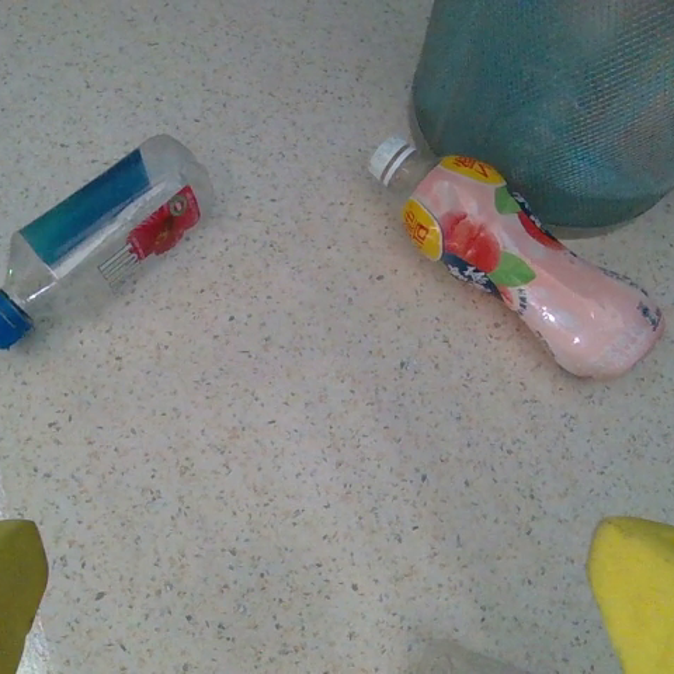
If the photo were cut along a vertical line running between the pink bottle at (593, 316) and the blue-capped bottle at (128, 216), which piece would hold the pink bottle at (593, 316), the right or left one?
right
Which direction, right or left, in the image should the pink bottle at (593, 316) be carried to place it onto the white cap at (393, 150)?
left
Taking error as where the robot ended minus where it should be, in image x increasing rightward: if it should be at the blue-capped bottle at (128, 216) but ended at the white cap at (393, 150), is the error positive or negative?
positive
